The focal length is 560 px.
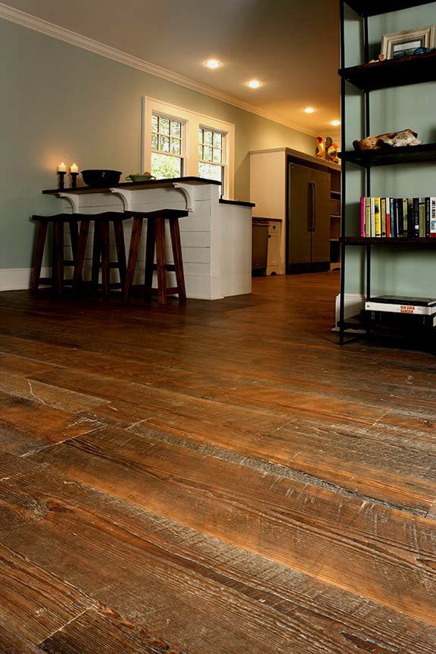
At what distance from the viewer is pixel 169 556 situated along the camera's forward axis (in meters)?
0.83

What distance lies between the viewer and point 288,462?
1198 mm

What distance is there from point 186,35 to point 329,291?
3.05m

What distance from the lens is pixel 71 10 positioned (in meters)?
5.16

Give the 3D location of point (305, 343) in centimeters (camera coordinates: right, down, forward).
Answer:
(42, 8, 270)

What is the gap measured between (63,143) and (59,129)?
0.14 metres

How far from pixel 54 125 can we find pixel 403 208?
4.31 m

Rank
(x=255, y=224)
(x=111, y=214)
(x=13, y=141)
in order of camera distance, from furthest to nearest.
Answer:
(x=255, y=224)
(x=13, y=141)
(x=111, y=214)

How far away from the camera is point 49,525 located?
3.01 ft

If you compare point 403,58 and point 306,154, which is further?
point 306,154

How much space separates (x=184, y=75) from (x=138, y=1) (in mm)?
2193

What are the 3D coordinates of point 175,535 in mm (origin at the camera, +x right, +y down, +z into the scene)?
(-68, 332, 891)

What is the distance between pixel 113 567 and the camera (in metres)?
0.80

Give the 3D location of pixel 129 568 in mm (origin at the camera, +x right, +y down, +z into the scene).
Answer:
(-125, 344, 795)

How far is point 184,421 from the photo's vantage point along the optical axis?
1.47 metres

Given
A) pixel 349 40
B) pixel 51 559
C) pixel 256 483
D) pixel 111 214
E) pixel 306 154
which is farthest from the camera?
pixel 306 154

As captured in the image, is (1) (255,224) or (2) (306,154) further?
(2) (306,154)

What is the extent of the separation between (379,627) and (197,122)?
760cm

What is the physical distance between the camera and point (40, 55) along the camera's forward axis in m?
5.50

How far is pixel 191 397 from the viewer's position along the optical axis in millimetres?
1717

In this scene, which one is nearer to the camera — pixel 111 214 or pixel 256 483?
pixel 256 483

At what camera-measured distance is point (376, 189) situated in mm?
2906

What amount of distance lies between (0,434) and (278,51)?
19.8 ft
